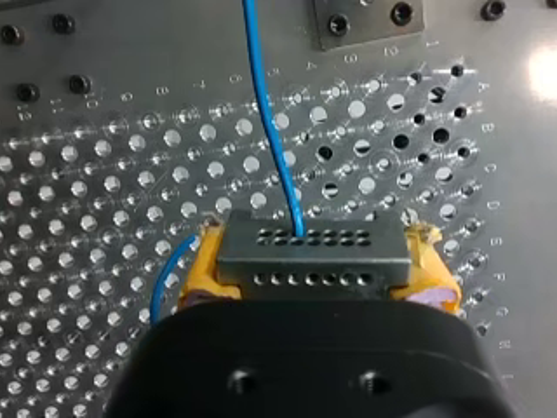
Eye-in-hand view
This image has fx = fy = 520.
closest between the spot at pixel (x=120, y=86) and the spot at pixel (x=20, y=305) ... spot at pixel (x=120, y=86)
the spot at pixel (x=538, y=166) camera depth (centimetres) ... 26
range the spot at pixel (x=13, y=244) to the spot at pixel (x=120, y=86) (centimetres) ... 12
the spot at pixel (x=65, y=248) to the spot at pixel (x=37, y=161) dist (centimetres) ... 5
